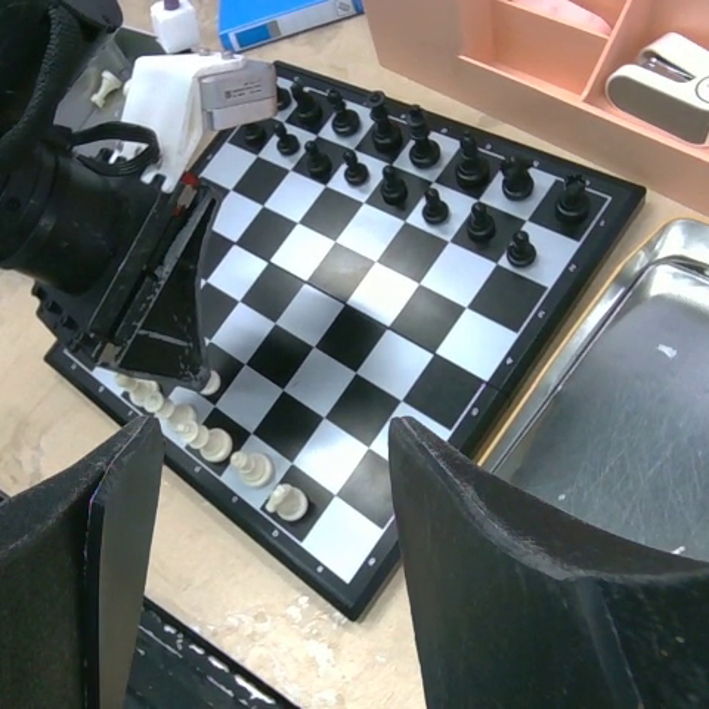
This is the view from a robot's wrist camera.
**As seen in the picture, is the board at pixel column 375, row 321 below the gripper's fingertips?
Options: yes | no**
no

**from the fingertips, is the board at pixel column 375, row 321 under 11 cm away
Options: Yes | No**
No

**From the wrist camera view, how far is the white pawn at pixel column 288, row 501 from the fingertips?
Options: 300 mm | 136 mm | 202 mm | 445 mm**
202 mm

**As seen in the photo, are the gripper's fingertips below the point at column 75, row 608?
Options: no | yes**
no

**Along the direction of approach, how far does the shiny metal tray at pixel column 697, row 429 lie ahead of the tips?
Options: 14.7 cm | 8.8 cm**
8.8 cm

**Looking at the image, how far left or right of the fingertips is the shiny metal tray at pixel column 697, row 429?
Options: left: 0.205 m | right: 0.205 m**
right: 0.205 m

